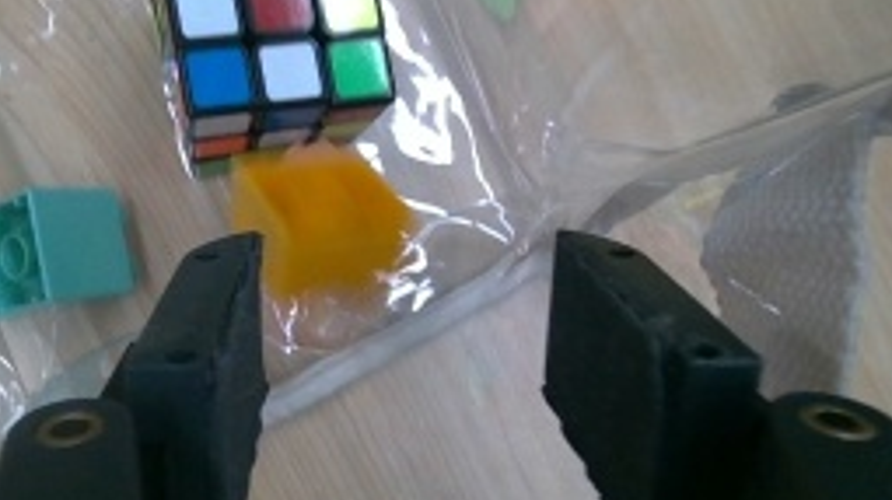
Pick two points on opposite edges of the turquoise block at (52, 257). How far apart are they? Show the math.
Actual size ≈ 3.0 cm
Edge pixels: (41, 192), (59, 298)
Size in pixels = √((59 - 41)² + (298 - 192)²) = 108 px
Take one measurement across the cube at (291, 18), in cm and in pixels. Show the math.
Actual size ≈ 5.7 cm
Edge pixels: (166, 41), (379, 3)
Size in pixels = √((379 - 166)² + (41 - 3)²) = 216 px
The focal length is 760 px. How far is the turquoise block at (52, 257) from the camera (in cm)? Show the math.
Distance from the camera = focal length · actual size / size in pixels = 760 · 3.0 / 108 = 21.1 cm
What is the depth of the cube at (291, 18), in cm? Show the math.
Distance from the camera = focal length · actual size / size in pixels = 760 · 5.7 / 216 = 20.1 cm
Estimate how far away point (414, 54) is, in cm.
26.5
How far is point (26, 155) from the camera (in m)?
0.234
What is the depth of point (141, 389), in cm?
7.0
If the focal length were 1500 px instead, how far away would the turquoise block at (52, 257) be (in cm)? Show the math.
Distance from the camera = focal length · actual size / size in pixels = 1500 · 3.0 / 108 = 41.7 cm
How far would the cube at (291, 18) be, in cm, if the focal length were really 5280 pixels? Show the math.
Distance from the camera = focal length · actual size / size in pixels = 5280 · 5.7 / 216 = 139.3 cm
